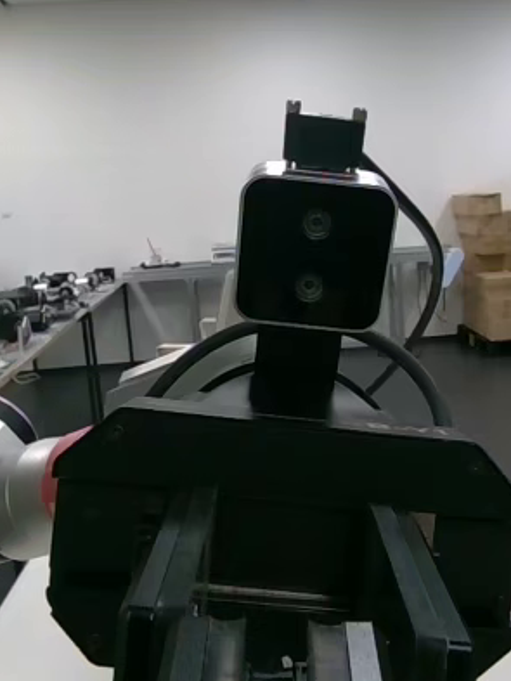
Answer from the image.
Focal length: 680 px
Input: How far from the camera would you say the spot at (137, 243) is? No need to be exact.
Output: ~493 cm
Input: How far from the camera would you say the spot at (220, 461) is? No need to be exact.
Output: ~17 cm
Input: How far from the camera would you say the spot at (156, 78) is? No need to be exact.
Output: ~480 cm
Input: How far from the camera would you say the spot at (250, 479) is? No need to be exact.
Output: ~17 cm
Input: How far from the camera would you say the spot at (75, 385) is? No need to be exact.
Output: ~467 cm
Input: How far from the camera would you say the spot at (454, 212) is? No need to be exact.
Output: ~490 cm
